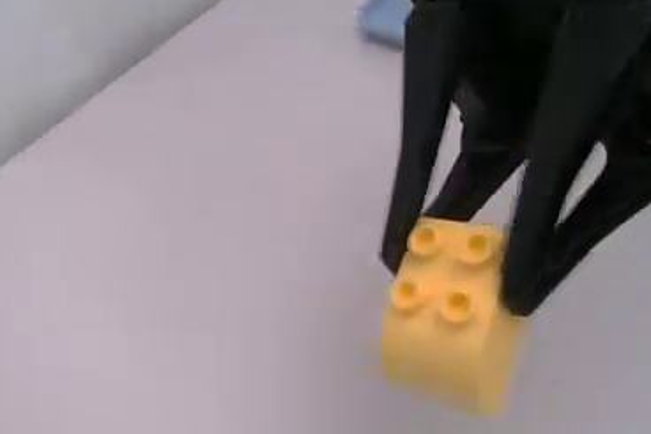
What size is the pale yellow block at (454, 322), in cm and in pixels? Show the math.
Real span ≈ 4.7 cm
Endpoints: (437, 399), (477, 225)
Apparent span = √((477 − 437)² + (399 − 225)²) = 179 px
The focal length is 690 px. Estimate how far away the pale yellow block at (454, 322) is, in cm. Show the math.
Distance = focal length × real span ÷ apparent span = 690 × 4.7 ÷ 179 = 18.1 cm
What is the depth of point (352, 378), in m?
0.369
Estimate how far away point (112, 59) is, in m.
0.605
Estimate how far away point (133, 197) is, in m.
0.485
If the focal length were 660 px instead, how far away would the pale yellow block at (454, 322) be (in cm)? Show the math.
Distance = focal length × real span ÷ apparent span = 660 × 4.7 ÷ 179 = 17.3 cm
